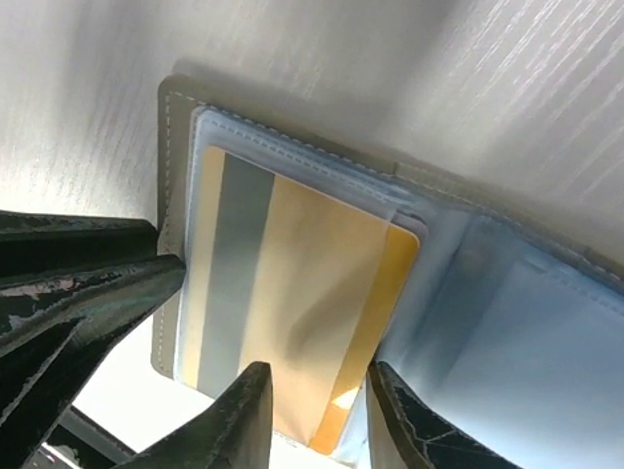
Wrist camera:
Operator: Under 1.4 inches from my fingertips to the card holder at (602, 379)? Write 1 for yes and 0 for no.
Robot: 0
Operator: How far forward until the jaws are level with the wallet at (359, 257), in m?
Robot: 0.010 meters
